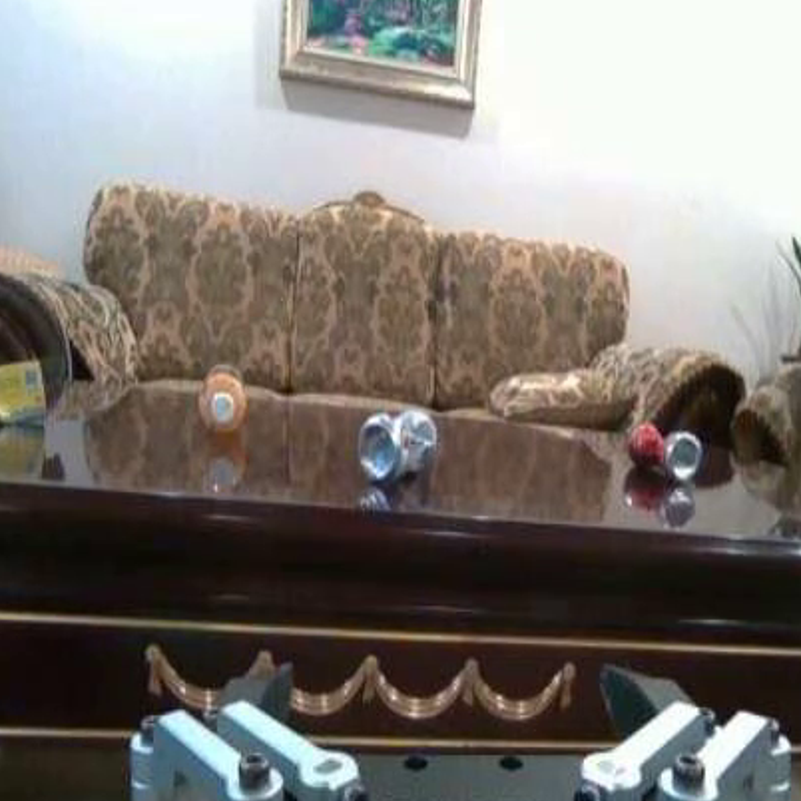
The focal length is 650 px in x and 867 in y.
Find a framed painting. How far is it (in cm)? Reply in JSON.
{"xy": [379, 36], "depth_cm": 259.3}
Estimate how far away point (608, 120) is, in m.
2.732
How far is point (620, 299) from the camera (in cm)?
248.6
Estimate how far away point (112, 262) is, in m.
2.254
